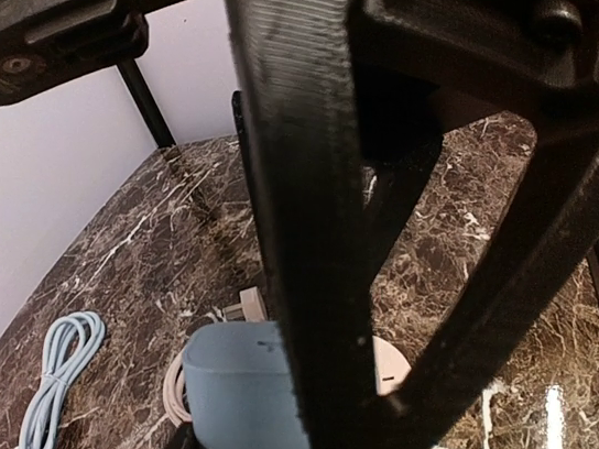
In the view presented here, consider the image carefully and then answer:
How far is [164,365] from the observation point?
1.041 feet

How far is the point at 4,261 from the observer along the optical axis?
1.513 feet

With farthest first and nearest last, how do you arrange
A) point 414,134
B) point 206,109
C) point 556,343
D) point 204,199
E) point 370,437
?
point 206,109
point 204,199
point 556,343
point 414,134
point 370,437

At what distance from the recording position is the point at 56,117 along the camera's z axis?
561 mm

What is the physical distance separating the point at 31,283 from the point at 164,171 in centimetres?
30.9

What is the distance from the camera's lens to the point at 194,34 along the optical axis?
638mm

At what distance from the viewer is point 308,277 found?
0.133 ft

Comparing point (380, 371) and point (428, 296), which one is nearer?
point (380, 371)

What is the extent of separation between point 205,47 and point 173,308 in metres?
0.513

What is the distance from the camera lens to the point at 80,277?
0.470 metres

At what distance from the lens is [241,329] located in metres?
0.093

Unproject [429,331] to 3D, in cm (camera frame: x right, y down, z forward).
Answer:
(10.2, 8.2, 27.4)

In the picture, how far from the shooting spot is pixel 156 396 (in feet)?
0.955

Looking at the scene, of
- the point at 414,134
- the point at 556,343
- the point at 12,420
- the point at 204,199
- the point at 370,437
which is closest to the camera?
the point at 370,437

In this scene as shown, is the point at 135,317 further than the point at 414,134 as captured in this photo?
Yes

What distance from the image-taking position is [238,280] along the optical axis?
37.9cm

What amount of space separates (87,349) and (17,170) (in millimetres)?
356

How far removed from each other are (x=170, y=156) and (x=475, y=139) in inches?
21.12

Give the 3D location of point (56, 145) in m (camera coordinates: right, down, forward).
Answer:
(-0.426, -0.144, 0.564)

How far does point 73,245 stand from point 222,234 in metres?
0.299

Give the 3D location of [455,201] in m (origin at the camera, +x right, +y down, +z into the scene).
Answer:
(0.164, -0.025, 0.376)

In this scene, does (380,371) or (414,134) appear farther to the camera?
(380,371)
